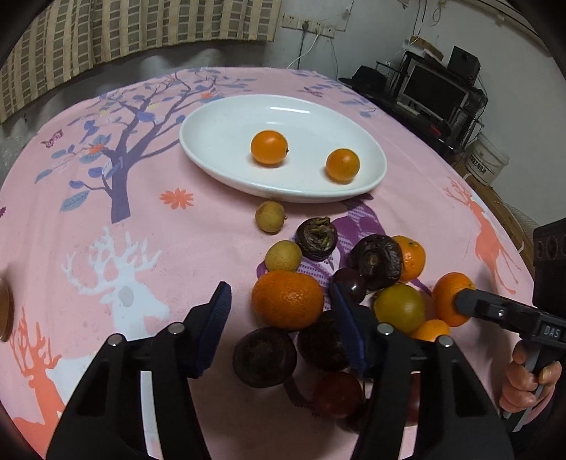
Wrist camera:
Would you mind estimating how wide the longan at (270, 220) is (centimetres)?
2.4 centimetres
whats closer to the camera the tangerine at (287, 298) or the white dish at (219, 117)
the tangerine
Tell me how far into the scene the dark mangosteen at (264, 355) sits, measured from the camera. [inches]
4.1 inches
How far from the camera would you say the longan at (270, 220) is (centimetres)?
17.0 centimetres
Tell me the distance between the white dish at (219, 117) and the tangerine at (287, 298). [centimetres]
27.0 centimetres
